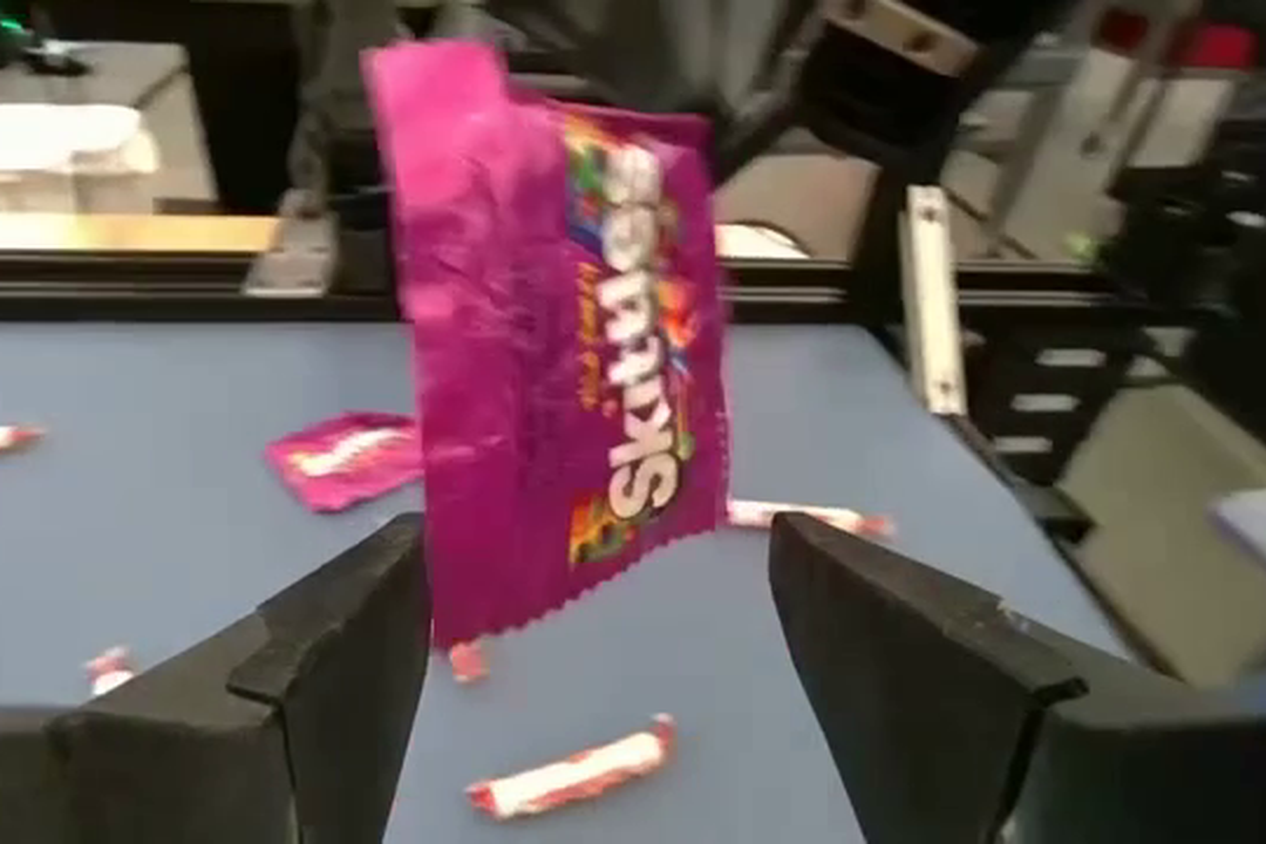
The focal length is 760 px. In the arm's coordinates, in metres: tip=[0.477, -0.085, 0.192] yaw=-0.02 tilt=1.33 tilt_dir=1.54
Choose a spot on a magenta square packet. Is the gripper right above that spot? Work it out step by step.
Magenta square packet: at (552, 191)
Spot straight below the gripper: (603, 561)
Gap right in the image ≈ -0.010 m
Gap up in the image ≈ 0.014 m
Image right, in the arm's axes = (cos(yaw), sin(yaw)) = (cos(-0.02), sin(-0.02)) = (1.000, -0.020)
Image up, in the arm's axes = (-sin(yaw), cos(yaw)) = (0.020, 1.000)
Move = gap right × image right + gap up × image up = -0.010 × (1.000, -0.020) + 0.014 × (0.020, 1.000) = (-0.010, 0.014) m
New position = tip + move = (0.477, -0.085) + (-0.010, 0.014) = (0.467, -0.071) m
Length of the move = √((-0.010)² + 0.014²) = 0.017 m
Lined up (within 0.02 m)? 0.017 < 0.02, so yes
